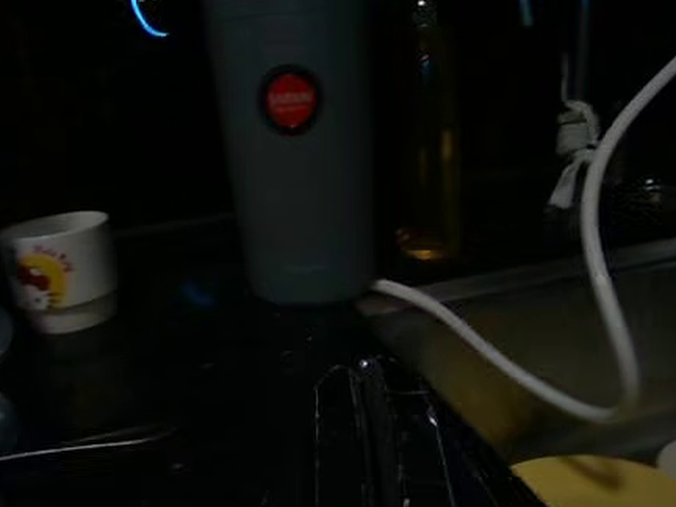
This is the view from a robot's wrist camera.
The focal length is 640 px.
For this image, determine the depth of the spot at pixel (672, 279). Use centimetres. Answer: 60.2 centimetres.
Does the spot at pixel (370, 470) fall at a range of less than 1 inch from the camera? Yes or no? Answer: No.
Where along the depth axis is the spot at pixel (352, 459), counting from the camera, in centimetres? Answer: 7.5 centimetres.
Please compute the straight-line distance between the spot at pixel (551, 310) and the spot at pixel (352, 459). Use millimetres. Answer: 534 millimetres.
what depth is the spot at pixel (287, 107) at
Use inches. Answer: 17.6 inches.
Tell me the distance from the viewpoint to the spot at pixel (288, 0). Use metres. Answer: 0.428 metres.
